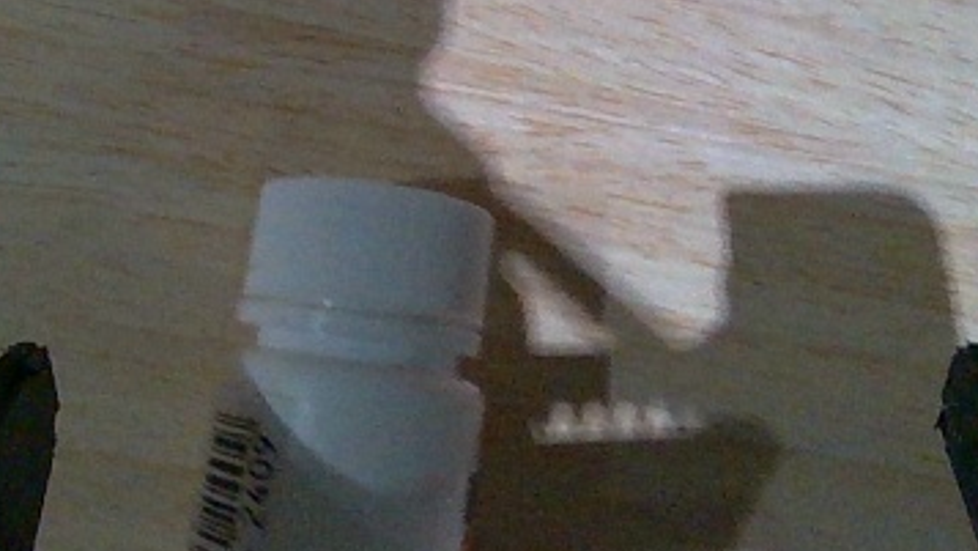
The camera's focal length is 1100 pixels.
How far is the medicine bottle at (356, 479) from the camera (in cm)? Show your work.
Real span ≈ 2.4 cm
Edges: (208, 458), (465, 495)
Span in the image = √((465 − 208)² + (495 − 458)²) = 260 px
Distance = focal length × real span ÷ span in the image = 1100 × 2.4 ÷ 260 = 10.2 cm
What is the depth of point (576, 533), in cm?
12.9
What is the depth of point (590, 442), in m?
0.13
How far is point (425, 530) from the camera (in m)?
0.10
